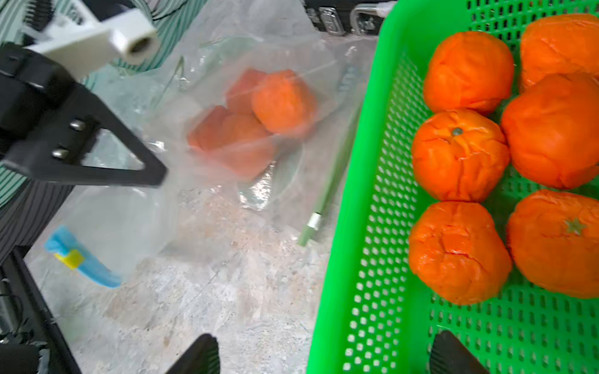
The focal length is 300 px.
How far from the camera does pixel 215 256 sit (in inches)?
14.79

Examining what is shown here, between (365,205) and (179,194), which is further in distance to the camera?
(179,194)

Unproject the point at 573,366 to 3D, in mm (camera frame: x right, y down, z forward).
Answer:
(175, 107, 188)

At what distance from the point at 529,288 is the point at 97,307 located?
0.496 m

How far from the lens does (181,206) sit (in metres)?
0.440

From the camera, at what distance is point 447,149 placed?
21.4 centimetres

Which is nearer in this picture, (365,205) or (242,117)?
(365,205)

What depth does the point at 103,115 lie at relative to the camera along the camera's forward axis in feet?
0.740

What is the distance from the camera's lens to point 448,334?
89 mm

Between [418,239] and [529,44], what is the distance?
0.565 ft

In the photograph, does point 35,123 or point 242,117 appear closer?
point 35,123

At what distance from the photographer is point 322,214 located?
0.325m

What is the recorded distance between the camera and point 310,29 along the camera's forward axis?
0.474 m

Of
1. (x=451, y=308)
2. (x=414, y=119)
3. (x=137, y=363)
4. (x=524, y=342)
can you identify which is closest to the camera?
(x=524, y=342)

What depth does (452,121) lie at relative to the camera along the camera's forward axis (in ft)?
0.736

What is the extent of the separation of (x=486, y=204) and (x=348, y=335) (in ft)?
0.498

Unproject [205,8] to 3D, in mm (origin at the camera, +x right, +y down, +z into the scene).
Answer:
(-213, -384, 703)

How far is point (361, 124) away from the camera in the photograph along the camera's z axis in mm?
233

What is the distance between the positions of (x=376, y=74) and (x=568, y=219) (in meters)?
0.161

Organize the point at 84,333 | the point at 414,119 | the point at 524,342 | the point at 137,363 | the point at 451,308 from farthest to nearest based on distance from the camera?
the point at 84,333, the point at 137,363, the point at 414,119, the point at 451,308, the point at 524,342

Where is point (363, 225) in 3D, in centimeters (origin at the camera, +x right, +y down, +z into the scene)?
(4.5, 2.5, 21.0)

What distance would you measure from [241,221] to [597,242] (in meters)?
0.319

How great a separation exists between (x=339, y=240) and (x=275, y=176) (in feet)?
0.621
